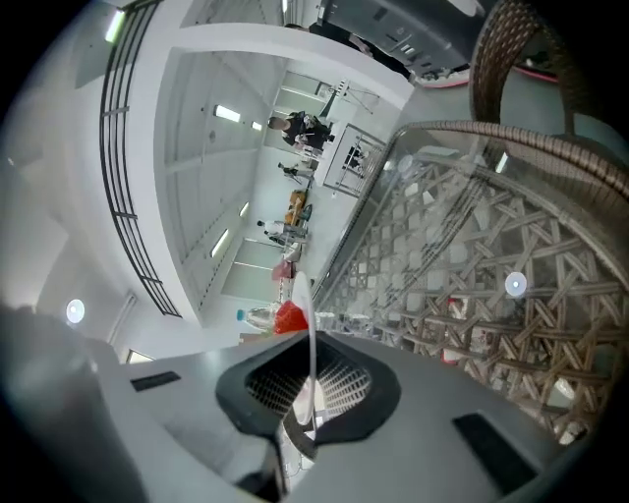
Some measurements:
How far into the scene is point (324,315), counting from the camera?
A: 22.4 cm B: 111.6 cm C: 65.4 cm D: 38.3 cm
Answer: D: 38.3 cm
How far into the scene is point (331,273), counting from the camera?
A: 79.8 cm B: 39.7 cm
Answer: B: 39.7 cm
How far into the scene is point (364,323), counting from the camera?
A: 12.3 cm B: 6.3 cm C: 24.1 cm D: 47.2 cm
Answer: C: 24.1 cm
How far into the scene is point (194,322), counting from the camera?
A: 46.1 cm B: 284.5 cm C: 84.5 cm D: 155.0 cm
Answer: B: 284.5 cm
